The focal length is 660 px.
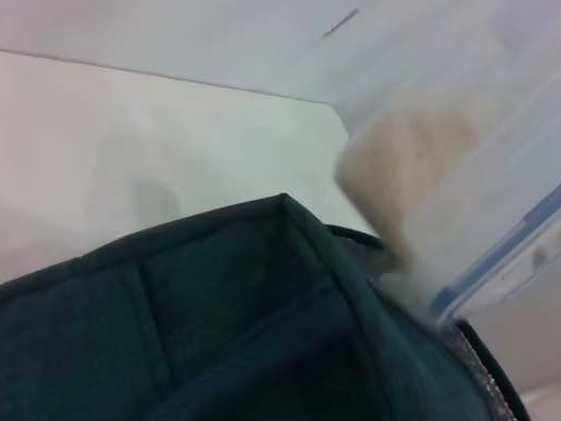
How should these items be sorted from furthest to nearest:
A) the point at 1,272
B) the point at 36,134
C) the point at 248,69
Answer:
the point at 248,69 → the point at 36,134 → the point at 1,272

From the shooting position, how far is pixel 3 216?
0.40m

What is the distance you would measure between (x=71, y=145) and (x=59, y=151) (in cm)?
1.4

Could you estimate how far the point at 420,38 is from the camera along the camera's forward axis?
0.83 meters

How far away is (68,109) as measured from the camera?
19.53 inches

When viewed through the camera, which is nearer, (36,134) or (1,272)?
(1,272)

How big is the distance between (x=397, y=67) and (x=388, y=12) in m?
0.20

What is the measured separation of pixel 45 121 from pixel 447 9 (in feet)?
1.66

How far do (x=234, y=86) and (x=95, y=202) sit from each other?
0.29 meters

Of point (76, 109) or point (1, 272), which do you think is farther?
point (76, 109)

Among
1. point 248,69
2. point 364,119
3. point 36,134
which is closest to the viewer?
point 36,134

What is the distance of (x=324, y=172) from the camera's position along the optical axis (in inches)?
31.83

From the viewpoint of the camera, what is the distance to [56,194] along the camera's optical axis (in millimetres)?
444

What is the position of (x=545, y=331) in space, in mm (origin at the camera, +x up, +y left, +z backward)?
(-304, -662, -1660)

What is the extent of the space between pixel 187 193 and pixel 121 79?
113 millimetres

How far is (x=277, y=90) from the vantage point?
2.564ft

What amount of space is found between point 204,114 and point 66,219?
0.24 metres

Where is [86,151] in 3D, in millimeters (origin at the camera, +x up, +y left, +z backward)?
(44, 144, -489)

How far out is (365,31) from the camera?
28.85 inches

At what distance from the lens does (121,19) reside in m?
0.50

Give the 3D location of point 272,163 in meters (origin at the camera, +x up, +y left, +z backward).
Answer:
(0.051, 0.009, -0.713)

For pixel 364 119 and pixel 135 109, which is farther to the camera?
pixel 364 119

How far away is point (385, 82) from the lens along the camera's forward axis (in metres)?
0.95
